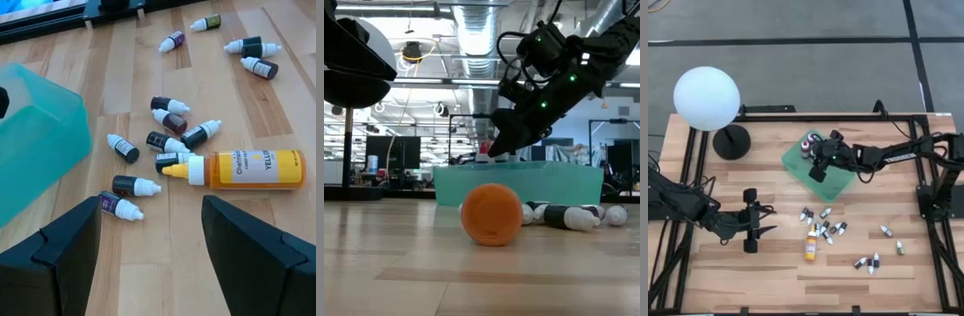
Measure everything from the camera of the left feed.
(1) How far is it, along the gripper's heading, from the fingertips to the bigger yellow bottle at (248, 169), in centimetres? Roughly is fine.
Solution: 13 cm
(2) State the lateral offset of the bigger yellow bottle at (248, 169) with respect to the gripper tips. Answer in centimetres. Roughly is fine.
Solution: right 9 cm
